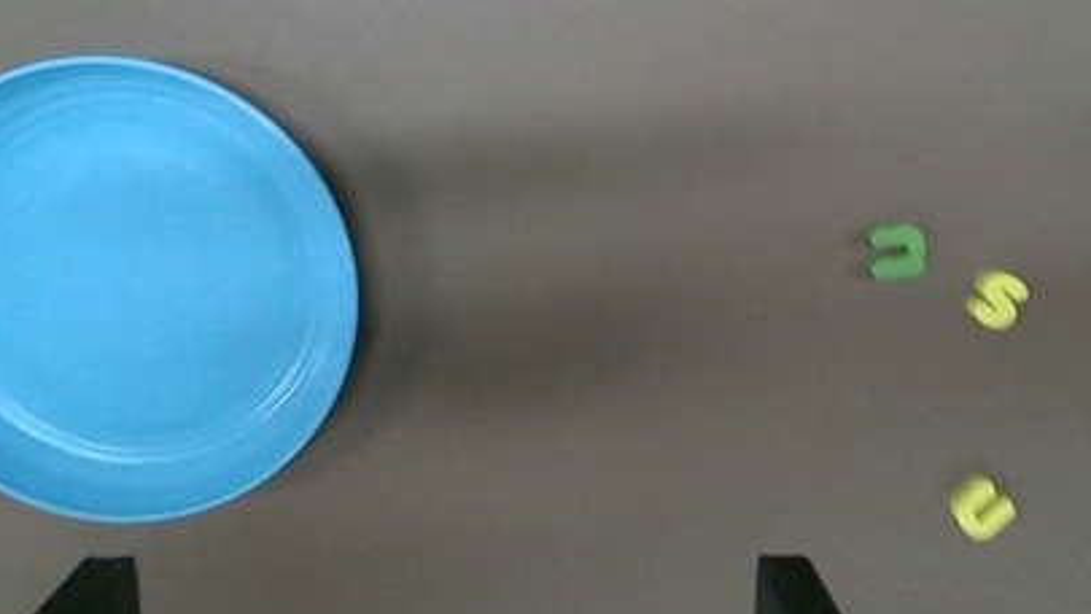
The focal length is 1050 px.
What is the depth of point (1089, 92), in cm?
45.2
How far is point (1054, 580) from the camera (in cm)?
49.6
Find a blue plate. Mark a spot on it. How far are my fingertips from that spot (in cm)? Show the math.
Where the fingertips would meet: pixel (451, 576), depth ≈ 16.4 cm
Blue plate: pixel (111, 278), depth ≈ 43.9 cm
Ahead = object depth - fingertip depth = 43.9 - 16.4 = 27.5 cm
Right of the fingertips ≈ -16.1 cm
Down from the fingertips ≈ -2.1 cm
Straight-line distance = √(ahead² + right² + down²) = √(27.5² + (-16.1)² + (-2.1)²) = 31.9 cm
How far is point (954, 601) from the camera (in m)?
0.495
